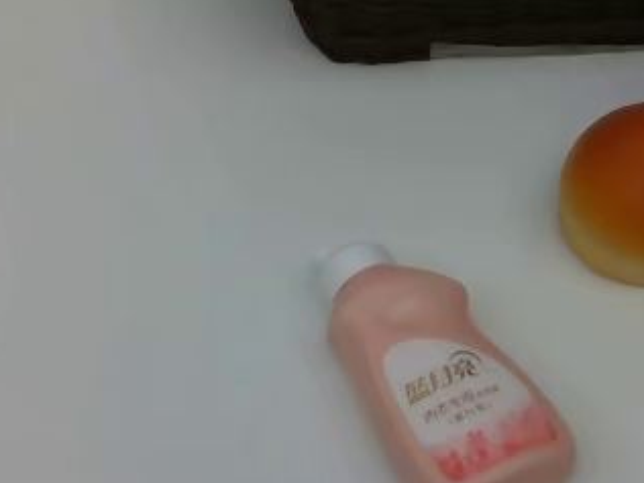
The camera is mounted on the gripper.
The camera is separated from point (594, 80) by 0.545m.
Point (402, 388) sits 0.414m from the camera.
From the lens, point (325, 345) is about 0.460m away.
